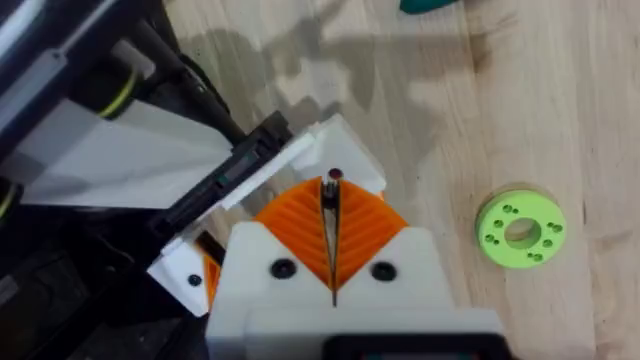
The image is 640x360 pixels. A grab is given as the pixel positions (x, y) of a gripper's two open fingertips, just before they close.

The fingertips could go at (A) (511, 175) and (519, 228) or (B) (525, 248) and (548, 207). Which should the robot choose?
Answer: A

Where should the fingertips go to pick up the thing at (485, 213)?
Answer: [[475, 254], [512, 227]]

